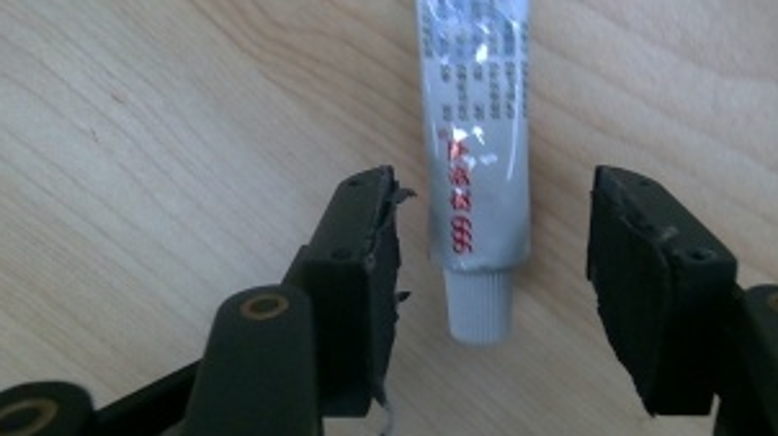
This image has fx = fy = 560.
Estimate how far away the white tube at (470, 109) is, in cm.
10.3
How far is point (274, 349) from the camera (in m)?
0.062
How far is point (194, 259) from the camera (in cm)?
13.3
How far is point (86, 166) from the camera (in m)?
0.128
